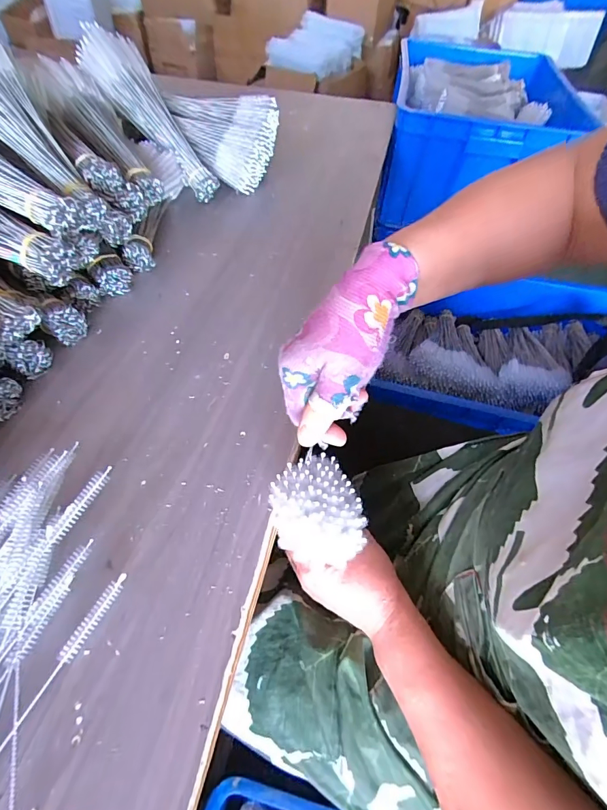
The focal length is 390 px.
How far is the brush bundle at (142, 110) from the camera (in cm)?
56.4
